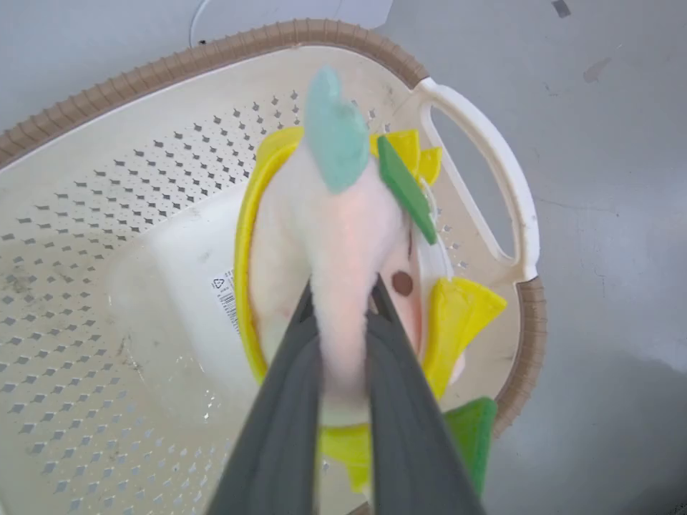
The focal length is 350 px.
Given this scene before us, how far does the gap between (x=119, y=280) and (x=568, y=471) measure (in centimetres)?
45.7

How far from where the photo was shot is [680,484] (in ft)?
1.108

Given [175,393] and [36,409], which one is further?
[175,393]

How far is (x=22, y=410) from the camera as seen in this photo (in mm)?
205

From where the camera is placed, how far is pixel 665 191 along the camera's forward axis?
359 mm

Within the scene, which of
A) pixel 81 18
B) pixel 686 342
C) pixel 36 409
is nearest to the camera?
pixel 81 18

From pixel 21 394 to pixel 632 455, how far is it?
51.8 cm

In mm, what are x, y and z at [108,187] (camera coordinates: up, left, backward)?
(45, 153, -228)

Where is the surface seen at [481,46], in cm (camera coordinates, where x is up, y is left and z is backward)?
(22.0, -14.3, -35.0)

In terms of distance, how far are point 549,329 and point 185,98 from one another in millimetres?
363

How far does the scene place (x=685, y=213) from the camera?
0.358m

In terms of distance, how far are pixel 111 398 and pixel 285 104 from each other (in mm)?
257

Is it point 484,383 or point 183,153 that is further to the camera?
point 183,153

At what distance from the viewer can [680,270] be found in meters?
0.353

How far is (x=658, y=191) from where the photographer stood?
1.174 feet

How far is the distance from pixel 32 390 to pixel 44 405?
0.012 metres

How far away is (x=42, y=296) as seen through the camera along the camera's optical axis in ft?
0.805

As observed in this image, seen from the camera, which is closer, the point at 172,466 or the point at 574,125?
the point at 172,466

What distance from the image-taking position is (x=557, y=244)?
0.346m

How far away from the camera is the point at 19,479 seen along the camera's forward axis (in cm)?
18.6

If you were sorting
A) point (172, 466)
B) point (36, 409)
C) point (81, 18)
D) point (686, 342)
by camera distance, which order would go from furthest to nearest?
point (686, 342) > point (172, 466) > point (36, 409) > point (81, 18)

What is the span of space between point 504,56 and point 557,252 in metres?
0.212

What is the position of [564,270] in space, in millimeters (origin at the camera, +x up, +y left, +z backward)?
(-14, -224, -345)
